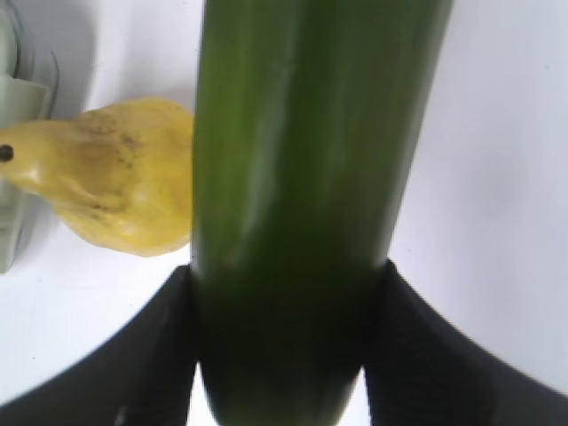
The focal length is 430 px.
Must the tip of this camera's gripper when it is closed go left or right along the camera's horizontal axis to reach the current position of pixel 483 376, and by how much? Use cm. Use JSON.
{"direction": "right", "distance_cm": 3.2}

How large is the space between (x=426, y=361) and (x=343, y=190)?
32 millimetres

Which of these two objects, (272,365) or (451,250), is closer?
(272,365)

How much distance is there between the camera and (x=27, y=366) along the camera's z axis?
231 millimetres

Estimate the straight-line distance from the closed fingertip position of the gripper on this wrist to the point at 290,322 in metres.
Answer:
0.031

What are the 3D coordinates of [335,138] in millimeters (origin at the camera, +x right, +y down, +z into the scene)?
(9, -10, 77)

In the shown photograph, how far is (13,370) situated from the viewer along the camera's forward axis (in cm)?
23.2

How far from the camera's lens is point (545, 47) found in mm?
197

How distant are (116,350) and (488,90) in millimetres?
190

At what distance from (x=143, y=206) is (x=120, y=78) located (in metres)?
0.091

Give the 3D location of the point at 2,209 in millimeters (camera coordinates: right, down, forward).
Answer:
(-113, 5, 176)

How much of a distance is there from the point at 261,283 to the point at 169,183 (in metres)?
0.083

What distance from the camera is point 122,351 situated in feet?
0.244

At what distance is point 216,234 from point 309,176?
24mm

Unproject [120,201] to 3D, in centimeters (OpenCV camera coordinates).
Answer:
(-5.8, 0.2, 15.2)

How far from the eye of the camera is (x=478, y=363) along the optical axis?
0.236 ft

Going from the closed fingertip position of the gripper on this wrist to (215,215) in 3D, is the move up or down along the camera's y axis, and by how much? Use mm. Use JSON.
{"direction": "up", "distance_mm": 22}

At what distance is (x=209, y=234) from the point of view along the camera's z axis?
9.1 centimetres

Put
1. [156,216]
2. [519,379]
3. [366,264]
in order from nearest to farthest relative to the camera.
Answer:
[519,379]
[366,264]
[156,216]

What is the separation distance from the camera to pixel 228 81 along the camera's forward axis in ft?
0.257

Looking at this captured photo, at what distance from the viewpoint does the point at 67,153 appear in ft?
0.443

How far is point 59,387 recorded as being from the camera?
0.210 ft

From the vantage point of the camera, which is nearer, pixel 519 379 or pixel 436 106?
pixel 519 379

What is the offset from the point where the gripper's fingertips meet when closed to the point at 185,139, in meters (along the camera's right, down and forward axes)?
(-0.037, -0.047, 0.044)

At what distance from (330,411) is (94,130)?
0.117m

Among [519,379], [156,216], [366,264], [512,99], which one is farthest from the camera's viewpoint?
[512,99]

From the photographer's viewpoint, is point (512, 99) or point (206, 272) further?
point (512, 99)
